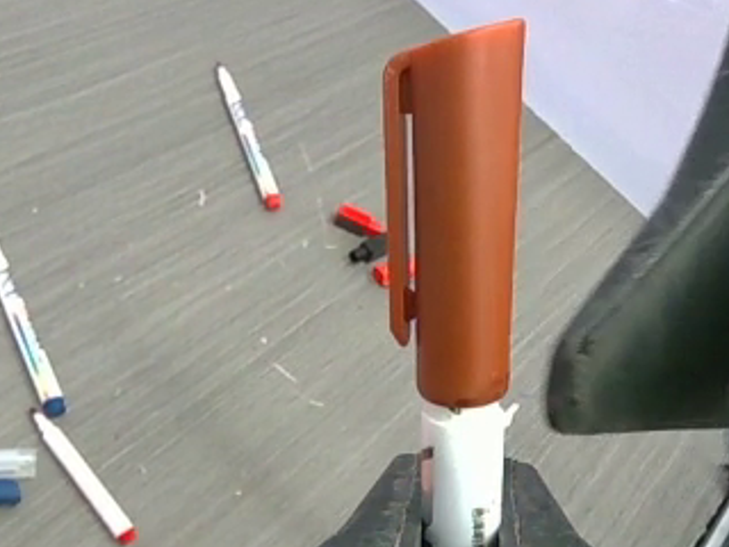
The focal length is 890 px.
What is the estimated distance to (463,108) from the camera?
0.302 ft

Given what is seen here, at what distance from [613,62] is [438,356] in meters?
0.746

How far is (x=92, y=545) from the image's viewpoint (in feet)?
1.462

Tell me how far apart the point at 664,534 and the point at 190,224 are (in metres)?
0.372

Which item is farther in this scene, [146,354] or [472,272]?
[146,354]

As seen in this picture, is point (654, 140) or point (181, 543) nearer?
point (181, 543)

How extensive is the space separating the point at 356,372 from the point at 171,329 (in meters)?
0.114

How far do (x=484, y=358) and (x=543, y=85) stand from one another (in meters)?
0.765

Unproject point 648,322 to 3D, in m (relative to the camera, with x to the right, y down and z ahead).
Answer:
(0.041, 0.007, 0.125)

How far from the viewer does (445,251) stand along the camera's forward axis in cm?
9.6

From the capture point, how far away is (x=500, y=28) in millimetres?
92

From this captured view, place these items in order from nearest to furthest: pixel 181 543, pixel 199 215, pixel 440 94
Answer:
1. pixel 440 94
2. pixel 181 543
3. pixel 199 215

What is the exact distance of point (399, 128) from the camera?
97 mm

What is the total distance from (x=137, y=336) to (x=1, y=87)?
197 mm

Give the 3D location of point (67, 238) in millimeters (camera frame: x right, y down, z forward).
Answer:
(-173, -19, 553)

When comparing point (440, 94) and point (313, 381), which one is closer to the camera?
point (440, 94)

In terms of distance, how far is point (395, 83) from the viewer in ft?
0.317

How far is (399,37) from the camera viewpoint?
794 mm

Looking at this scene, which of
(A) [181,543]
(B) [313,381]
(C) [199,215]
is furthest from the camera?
(C) [199,215]

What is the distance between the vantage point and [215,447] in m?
0.501

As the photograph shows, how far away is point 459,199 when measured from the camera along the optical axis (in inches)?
3.70

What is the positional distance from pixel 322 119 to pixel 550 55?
0.253m

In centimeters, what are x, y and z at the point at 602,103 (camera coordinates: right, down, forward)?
(21.6, -15.4, 81.2)
